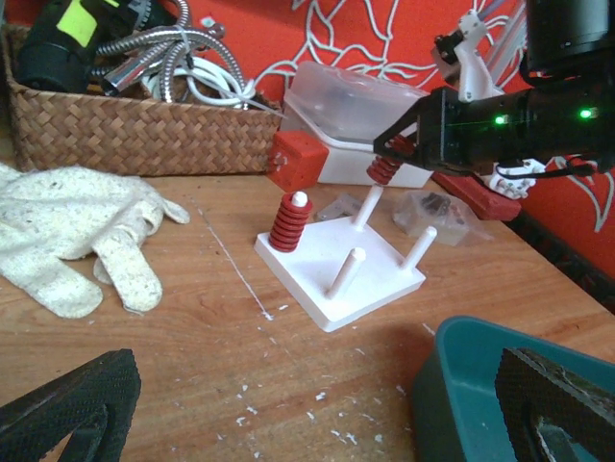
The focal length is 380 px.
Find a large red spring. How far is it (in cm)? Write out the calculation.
Position in the image: (295, 206)
Opposite edges: (277, 216), (303, 226)
Apparent size = sqrt((303 - 277)^2 + (226 - 216)^2) = 28 px
Actual size: about 2.6 cm
Distance = focal length * actual size / apparent size = 380 * 2.6 / 28 = 35.3 cm
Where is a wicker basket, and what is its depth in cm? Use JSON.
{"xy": [135, 135], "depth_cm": 36.3}
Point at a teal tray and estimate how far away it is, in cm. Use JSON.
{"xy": [459, 425], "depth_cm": 21.5}
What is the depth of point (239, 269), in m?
0.349
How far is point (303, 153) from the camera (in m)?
0.464
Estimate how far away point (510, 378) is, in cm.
8.7
